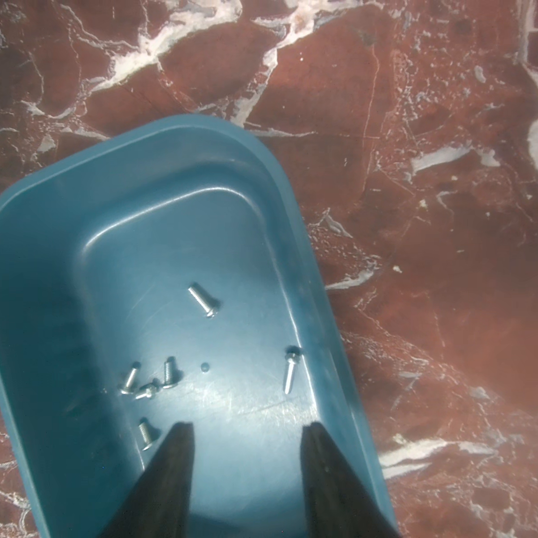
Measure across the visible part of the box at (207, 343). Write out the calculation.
Physical span ≈ 16.5 cm
Edges: (1, 407), (329, 307)
Span in pixels = √((329 - 1)² + (407 - 307)²) = 343 px
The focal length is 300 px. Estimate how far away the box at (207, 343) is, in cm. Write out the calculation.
Depth = focal length × physical span / span in pixels = 300 × 16.5 / 343 = 14.4 cm
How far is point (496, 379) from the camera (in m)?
0.18
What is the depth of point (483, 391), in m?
0.19
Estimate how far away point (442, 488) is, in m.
0.19
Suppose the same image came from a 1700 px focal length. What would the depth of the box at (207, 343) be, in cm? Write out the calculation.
Depth = focal length × physical span / span in pixels = 1700 × 16.5 / 343 = 81.8 cm
